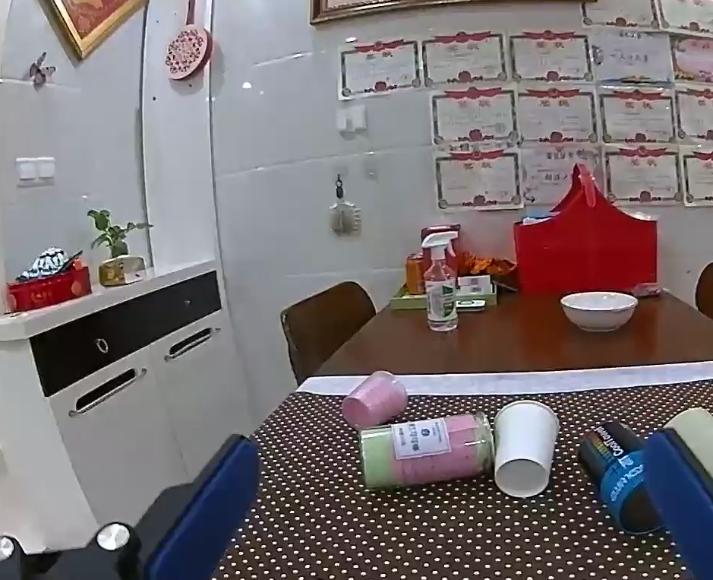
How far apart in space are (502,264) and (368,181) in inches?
20.02

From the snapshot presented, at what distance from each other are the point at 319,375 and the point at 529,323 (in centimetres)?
48.5

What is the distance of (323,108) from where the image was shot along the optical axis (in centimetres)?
149.6

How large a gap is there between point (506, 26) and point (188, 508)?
5.186 ft

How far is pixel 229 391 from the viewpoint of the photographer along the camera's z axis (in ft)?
5.545

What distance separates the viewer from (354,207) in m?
1.531

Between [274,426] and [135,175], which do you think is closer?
[274,426]

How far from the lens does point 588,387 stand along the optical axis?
0.639 metres

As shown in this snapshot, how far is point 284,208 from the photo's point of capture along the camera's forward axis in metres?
1.595

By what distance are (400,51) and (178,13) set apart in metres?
0.956

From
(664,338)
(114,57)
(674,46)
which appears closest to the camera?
(664,338)

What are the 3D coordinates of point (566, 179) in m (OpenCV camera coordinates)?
(0.648, -0.356, 1.333)

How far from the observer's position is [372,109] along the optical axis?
145.4cm

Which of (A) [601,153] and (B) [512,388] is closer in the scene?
(B) [512,388]

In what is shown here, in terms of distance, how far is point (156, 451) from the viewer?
50.85 inches

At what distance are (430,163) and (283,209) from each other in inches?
20.72

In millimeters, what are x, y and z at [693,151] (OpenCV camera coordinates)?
(1080, -475, 1194)

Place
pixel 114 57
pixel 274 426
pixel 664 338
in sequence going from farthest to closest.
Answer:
pixel 114 57, pixel 664 338, pixel 274 426

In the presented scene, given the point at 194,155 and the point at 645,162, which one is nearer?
the point at 645,162

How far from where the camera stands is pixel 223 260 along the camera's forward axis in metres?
1.695

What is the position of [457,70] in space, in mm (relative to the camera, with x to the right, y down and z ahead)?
(298, -708, 1360)

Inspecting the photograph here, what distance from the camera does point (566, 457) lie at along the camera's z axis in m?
0.476

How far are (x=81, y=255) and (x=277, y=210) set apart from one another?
0.714 m
